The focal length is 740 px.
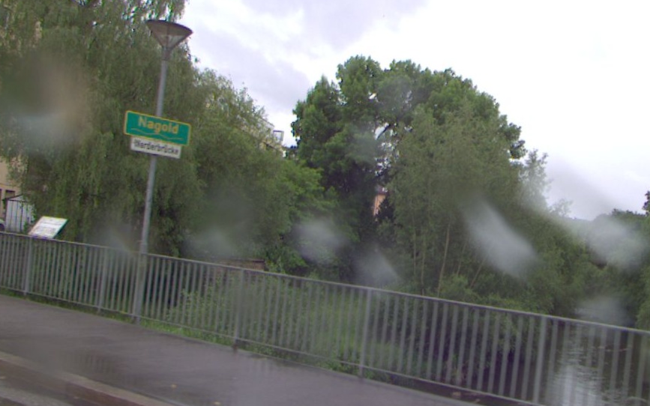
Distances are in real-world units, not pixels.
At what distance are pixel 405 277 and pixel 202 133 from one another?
14657mm

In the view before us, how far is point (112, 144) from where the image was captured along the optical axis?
31.8 meters

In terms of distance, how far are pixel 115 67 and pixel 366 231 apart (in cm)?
4506

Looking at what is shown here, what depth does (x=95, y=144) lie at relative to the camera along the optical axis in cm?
3035

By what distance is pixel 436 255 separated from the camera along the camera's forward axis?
45.5 meters

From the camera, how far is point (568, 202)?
127ft

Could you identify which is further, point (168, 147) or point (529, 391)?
point (168, 147)

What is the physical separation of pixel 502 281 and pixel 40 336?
36718 mm

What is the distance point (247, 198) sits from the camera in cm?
4293

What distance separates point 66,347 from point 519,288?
3496 cm

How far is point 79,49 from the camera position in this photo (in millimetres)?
30752

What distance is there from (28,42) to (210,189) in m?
15.2

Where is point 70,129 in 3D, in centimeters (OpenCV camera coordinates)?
(-999, -274, 3117)

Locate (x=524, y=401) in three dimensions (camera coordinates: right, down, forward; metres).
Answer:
(2.05, 1.97, 7.30)

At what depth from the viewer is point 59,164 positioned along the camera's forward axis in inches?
1234

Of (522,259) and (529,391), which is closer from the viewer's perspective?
(529,391)

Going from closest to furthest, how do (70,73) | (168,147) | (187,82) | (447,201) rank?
1. (168,147)
2. (70,73)
3. (187,82)
4. (447,201)

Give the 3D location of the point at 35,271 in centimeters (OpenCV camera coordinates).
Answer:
(-467, 111, 1268)

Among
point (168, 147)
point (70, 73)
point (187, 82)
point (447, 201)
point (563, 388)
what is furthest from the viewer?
point (447, 201)

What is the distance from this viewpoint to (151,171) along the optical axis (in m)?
31.9

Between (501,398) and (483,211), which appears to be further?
(483,211)

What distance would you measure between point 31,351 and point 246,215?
131ft

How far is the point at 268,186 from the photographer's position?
4344 cm
